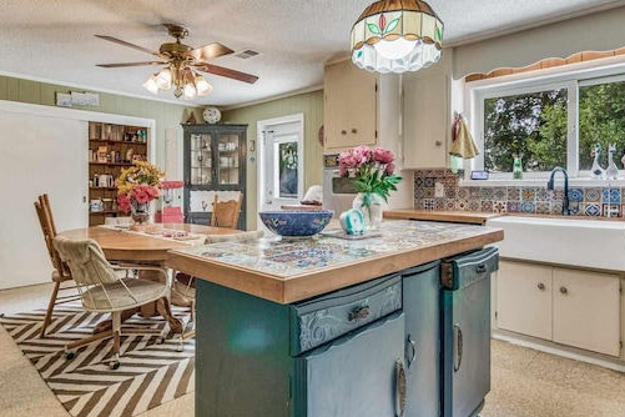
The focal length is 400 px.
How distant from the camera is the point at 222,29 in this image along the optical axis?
315 cm

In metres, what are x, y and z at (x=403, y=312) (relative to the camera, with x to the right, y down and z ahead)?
(0.30, 0.35, 1.33)

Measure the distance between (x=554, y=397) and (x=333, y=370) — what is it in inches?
67.8

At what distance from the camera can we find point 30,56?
12.9 feet

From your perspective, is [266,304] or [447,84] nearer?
[266,304]

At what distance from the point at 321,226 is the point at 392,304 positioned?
495 mm

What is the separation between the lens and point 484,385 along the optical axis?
184 cm

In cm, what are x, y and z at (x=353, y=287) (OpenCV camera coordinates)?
(12, 22, 114)

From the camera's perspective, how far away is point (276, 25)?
3.06 m

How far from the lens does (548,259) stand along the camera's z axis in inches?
98.7

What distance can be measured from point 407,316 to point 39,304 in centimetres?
400

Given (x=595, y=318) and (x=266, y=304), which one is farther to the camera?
(x=595, y=318)

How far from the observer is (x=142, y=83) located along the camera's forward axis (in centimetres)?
477

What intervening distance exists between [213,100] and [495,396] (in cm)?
498

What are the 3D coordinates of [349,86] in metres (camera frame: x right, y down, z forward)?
(0.35, -1.13, 3.72)

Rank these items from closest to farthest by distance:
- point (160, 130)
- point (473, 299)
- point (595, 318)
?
1. point (473, 299)
2. point (595, 318)
3. point (160, 130)

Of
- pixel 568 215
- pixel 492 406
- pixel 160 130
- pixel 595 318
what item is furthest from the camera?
pixel 160 130

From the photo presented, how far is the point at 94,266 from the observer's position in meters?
2.39

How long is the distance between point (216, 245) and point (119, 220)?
2.81m

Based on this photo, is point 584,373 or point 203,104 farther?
point 203,104

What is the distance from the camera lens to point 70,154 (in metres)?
5.00

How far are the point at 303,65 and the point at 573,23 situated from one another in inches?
91.3

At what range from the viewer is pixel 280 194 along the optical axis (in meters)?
5.55
